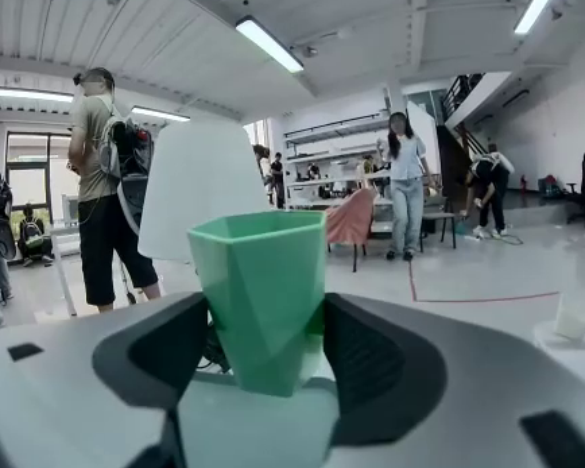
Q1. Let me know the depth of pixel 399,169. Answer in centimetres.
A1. 212.1 cm.

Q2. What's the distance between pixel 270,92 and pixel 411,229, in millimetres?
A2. 3476 mm.

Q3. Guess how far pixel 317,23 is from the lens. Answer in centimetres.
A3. 166.7 cm.

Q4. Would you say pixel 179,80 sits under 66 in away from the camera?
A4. No.

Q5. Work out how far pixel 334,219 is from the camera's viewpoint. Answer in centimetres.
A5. 215.5 cm.

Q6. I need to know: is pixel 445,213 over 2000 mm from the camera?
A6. Yes.

